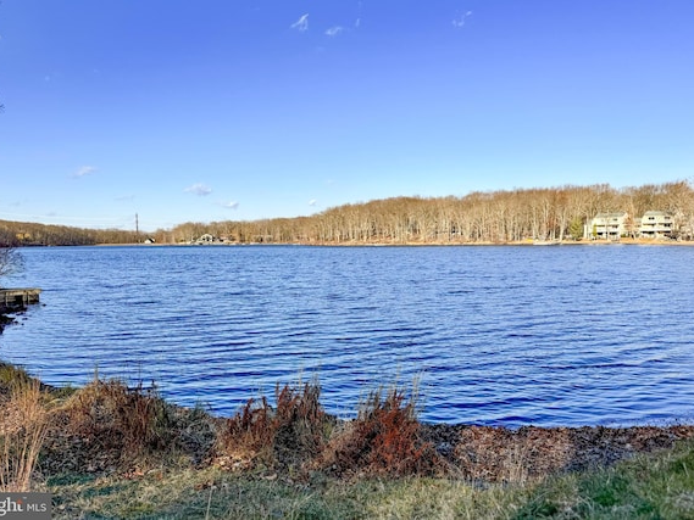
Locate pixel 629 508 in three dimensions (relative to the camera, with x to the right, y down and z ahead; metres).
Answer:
(2.42, 2.13, 4.75)

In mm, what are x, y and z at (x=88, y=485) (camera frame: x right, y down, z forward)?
(-3152, 2753, 6903)

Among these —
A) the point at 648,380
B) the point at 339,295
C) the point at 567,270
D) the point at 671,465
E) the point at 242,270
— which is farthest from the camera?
the point at 242,270

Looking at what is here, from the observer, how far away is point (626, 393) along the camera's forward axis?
1451 centimetres

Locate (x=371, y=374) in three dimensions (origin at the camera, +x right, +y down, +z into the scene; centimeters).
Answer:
(72, 336, 1643)

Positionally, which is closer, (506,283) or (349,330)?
(349,330)

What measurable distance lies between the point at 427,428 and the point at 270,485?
14.6 feet

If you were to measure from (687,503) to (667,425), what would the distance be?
26.5ft

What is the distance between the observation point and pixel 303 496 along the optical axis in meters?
6.37

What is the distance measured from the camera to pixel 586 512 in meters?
4.78

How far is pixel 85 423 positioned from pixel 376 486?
5174mm

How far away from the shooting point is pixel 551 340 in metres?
22.2

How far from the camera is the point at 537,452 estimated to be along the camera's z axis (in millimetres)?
9332

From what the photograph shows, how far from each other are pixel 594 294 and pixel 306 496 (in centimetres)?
3589

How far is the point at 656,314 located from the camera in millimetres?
28351

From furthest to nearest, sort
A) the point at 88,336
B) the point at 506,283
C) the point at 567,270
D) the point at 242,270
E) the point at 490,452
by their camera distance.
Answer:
1. the point at 242,270
2. the point at 567,270
3. the point at 506,283
4. the point at 88,336
5. the point at 490,452

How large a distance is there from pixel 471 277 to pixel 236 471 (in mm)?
48184

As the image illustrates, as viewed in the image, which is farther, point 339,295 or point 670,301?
point 339,295

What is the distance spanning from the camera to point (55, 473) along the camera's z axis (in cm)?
745

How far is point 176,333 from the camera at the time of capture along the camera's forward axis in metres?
24.8

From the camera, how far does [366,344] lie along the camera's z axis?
21567mm

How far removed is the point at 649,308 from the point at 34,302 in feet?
127

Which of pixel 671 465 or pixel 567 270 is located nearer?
pixel 671 465
